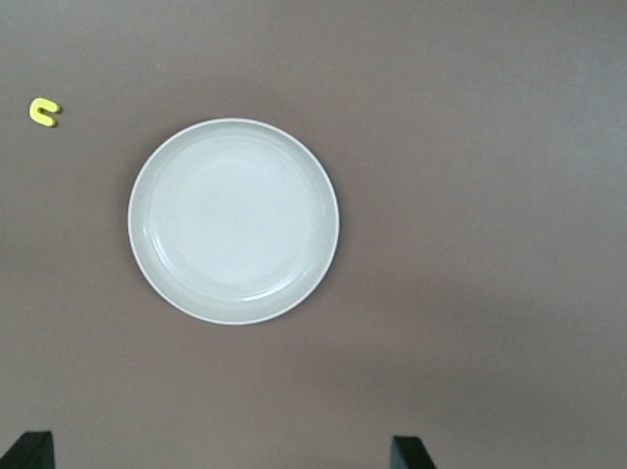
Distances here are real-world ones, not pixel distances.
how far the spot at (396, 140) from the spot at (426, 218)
about 8.1 cm

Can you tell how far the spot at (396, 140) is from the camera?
about 55.6 cm

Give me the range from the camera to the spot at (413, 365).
about 60.6 cm

